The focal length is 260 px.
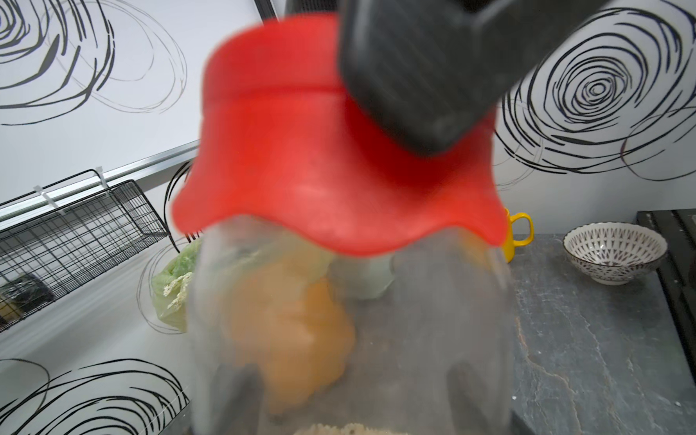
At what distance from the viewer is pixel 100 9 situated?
500 millimetres

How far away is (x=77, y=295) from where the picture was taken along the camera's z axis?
1.524 ft

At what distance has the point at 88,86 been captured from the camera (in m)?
0.48

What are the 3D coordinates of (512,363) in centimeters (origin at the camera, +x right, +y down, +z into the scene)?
(22.8, 18.9, 35.2)

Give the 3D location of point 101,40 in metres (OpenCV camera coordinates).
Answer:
(-0.447, -0.300, 0.498)

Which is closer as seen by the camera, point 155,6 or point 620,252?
point 620,252

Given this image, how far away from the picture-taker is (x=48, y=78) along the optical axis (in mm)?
447

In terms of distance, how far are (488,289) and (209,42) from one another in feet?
2.61

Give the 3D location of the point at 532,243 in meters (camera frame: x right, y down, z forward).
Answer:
(0.388, 0.051, 0.539)

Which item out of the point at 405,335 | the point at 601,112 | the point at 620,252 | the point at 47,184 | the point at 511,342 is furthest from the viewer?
the point at 601,112

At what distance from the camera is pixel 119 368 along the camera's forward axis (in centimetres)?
49.8

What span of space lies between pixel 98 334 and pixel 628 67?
101.1 cm

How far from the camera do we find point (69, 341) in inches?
17.90

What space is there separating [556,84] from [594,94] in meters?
0.06

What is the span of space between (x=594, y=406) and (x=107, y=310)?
75.2 centimetres

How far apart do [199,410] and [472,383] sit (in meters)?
0.08

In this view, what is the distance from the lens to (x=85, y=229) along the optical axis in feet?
1.47

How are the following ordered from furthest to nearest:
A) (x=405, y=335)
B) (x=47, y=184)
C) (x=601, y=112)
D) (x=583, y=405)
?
(x=601, y=112)
(x=47, y=184)
(x=583, y=405)
(x=405, y=335)

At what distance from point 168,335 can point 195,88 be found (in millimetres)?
512

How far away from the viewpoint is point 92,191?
45.5cm

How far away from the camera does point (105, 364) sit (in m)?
0.48

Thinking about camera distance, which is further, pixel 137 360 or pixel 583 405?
pixel 137 360
